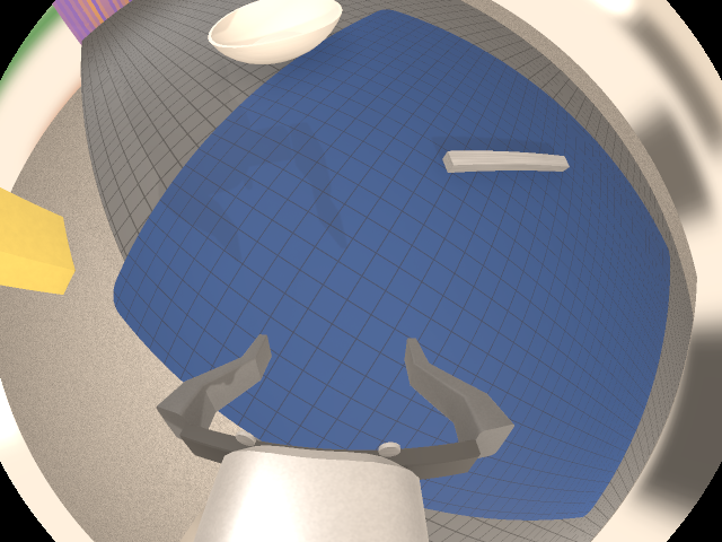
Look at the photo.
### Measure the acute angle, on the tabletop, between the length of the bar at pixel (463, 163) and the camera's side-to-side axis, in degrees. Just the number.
12

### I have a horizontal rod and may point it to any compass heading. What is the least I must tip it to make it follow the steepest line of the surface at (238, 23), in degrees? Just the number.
63

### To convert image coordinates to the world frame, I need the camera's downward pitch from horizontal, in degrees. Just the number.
80

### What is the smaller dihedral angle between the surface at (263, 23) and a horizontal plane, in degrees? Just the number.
51

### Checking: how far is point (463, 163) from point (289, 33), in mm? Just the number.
231

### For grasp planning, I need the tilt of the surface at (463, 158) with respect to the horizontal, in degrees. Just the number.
2

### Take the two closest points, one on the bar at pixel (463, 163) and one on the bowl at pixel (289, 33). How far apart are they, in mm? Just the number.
142

